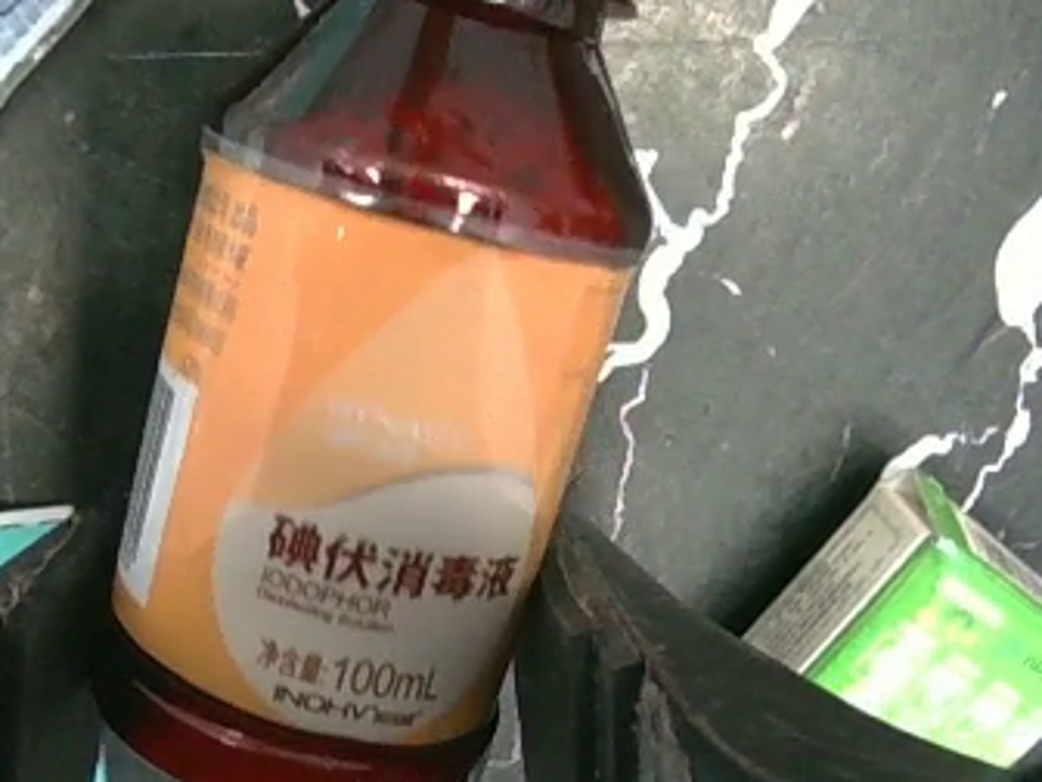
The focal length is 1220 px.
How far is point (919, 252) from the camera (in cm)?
15.0
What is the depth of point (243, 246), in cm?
11.1
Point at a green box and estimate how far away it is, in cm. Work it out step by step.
Pixel: (919, 619)
Endpoints: (826, 548), (1040, 737)
Size in pixels = sqrt((1040 - 826)^2 + (737 - 548)^2) = 286 px
Actual size ≈ 3.4 cm
Distance from the camera = focal length * actual size / size in pixels = 1220 * 3.4 / 286 = 14.5 cm
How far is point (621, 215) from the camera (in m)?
0.113
